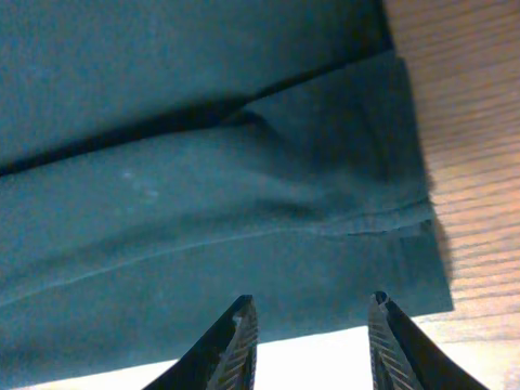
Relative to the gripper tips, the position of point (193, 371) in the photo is lower.
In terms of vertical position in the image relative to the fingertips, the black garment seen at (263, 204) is further up.
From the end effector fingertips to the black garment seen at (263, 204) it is 0.080m.
